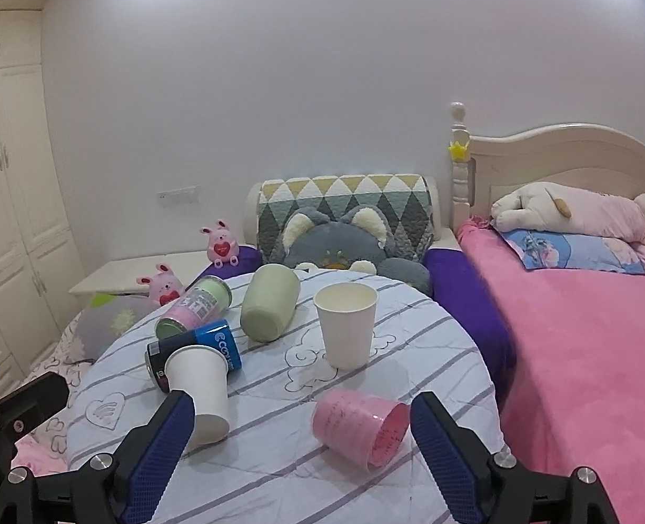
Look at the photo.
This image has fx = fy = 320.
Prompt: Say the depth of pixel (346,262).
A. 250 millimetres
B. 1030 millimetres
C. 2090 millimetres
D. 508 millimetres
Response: B

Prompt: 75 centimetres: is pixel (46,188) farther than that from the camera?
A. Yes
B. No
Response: A

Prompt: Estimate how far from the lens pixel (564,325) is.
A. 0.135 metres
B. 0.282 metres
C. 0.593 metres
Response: C

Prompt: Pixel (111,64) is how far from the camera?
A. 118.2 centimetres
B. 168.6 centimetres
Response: A

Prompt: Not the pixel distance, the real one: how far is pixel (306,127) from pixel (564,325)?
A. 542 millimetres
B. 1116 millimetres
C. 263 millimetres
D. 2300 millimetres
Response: B

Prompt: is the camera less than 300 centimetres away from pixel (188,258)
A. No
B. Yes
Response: B

